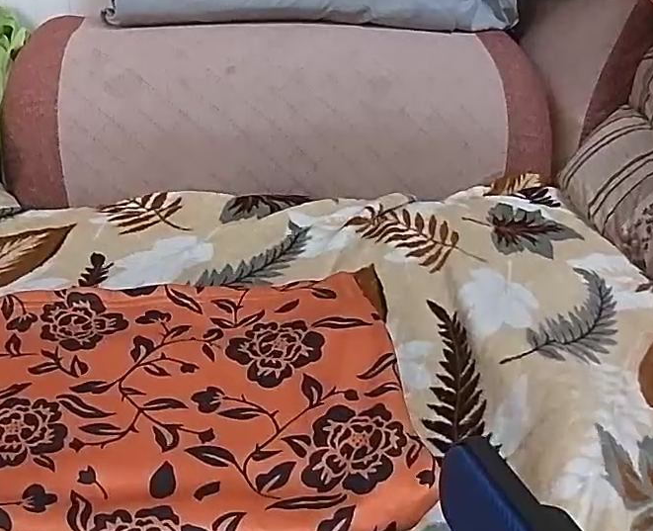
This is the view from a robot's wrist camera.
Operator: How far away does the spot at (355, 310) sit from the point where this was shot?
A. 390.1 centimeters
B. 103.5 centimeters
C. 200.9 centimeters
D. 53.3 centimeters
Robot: D. 53.3 centimeters
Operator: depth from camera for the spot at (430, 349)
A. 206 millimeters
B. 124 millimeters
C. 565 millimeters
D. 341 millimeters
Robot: C. 565 millimeters
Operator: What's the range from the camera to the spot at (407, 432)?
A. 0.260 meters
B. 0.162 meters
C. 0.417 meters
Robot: C. 0.417 meters
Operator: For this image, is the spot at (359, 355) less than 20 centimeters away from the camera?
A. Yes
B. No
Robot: B. No
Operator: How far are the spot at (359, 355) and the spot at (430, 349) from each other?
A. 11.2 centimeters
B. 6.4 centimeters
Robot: A. 11.2 centimeters
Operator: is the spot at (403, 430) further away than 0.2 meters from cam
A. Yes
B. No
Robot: A. Yes
